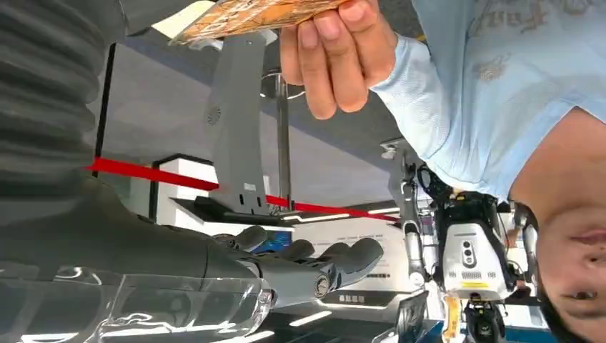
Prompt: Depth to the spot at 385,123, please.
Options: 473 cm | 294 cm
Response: 294 cm

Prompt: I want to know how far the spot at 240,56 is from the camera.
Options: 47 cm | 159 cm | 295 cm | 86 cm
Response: 159 cm

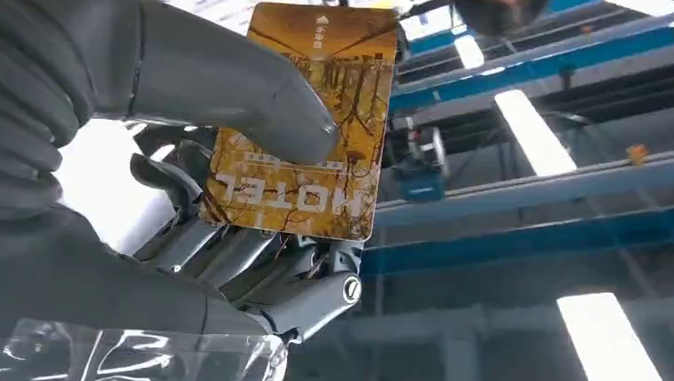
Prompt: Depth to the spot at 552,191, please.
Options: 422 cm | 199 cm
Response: 199 cm

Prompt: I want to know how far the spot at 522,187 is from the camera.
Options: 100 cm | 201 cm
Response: 201 cm

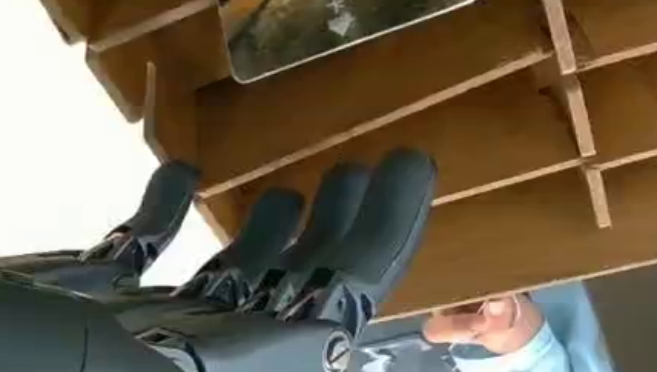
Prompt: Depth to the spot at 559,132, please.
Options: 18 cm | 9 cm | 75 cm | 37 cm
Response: 18 cm

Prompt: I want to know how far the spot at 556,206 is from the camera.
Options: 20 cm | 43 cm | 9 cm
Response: 20 cm

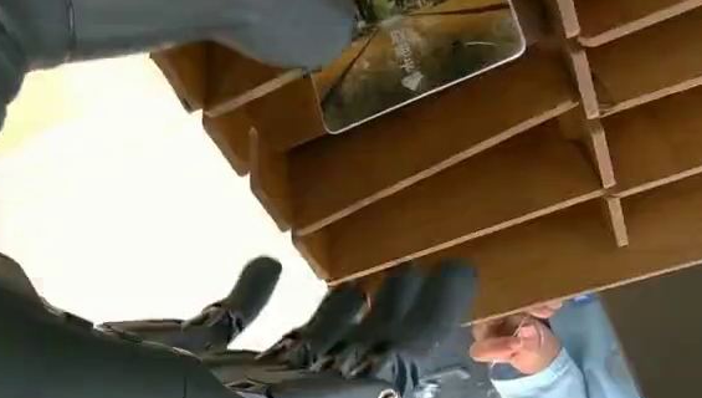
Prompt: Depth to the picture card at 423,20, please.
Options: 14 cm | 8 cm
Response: 14 cm

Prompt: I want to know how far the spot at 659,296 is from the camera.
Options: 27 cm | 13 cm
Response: 27 cm

